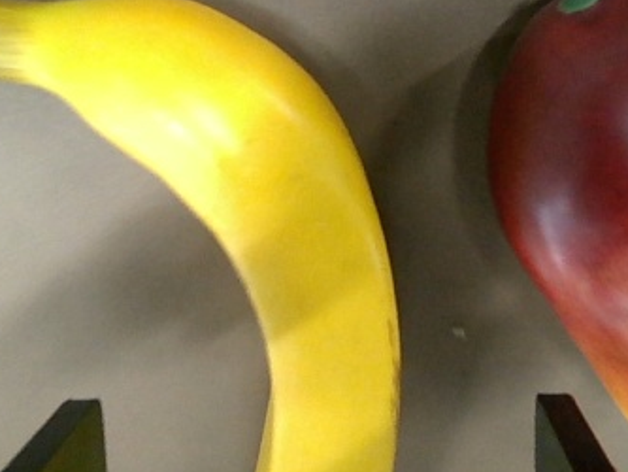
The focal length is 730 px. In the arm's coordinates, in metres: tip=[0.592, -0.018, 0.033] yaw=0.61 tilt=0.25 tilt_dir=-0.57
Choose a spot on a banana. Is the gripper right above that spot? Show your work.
Banana: at (272, 185)
Spot straight below the gripper: (322, 395)
Error right in the picture ≈ -0.009 m
Error up in the picture ≈ 0.052 m
Picture right, in the arm's axes = (cos(yaw), sin(yaw)) = (cos(0.61), sin(0.61)) = (0.820, 0.573)
Picture up, in the arm's axes = (-sin(yaw), cos(yaw)) = (-0.573, 0.820)
Move = error right × picture right + error up × picture up = -0.009 × (0.820, 0.573) + 0.052 × (-0.573, 0.820) = (-0.037, 0.037) m
Goal = tip + move = (0.592, -0.018) + (-0.037, 0.037) = (0.555, 0.019) m
Length of the move = √((-0.037)² + 0.037²) = 0.052 m
Lined up (within 0.02 m)? 0.052 ≥ 0.02, so no
